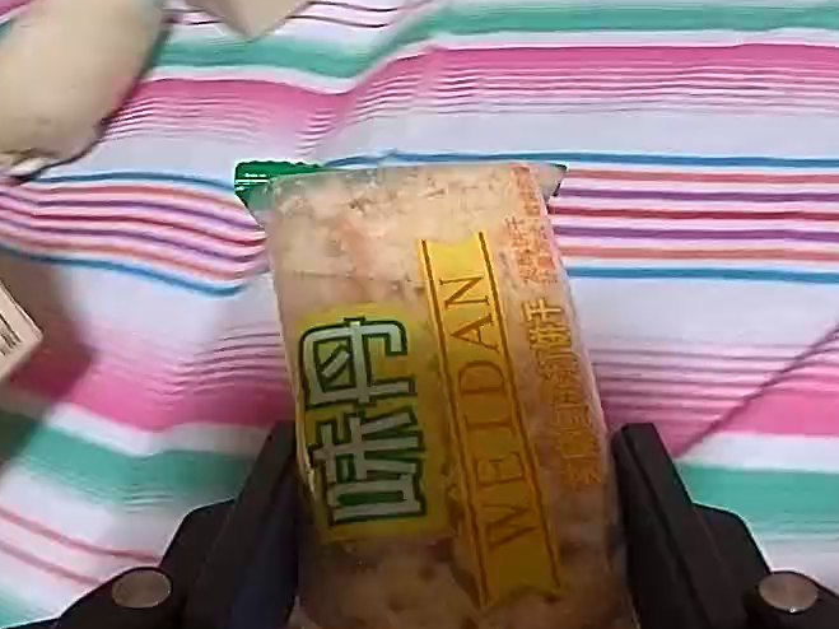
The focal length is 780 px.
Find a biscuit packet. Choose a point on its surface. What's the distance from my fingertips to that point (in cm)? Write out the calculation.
Where the fingertips would meet: pixel (466, 445), depth ≈ 12.9 cm
Biscuit packet: pixel (467, 610), depth ≈ 9.5 cm
Ahead = object depth − fingertip depth = 9.5 − 12.9 = -3.4 cm
Right of the fingertips ≈ 0.0 cm
Down from the fingertips ≈ 1.4 cm
Straight-line distance = √(ahead² + right² + down²) = √((-3.4)² + 0.0² + 1.4²) = 3.7 cm
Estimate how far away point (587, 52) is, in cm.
19.5
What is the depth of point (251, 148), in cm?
21.4
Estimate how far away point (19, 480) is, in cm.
16.0
